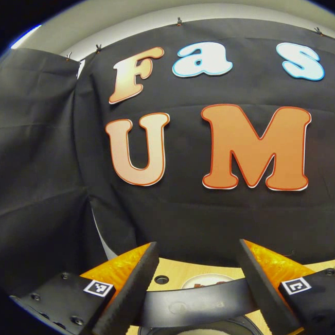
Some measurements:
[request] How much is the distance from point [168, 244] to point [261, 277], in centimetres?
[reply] 69.4
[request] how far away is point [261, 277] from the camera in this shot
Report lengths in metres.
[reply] 0.069
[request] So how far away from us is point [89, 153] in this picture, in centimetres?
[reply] 82.6
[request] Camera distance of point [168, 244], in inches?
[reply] 26.8
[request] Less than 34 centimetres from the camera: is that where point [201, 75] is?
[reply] no
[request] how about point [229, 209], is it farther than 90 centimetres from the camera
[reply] no
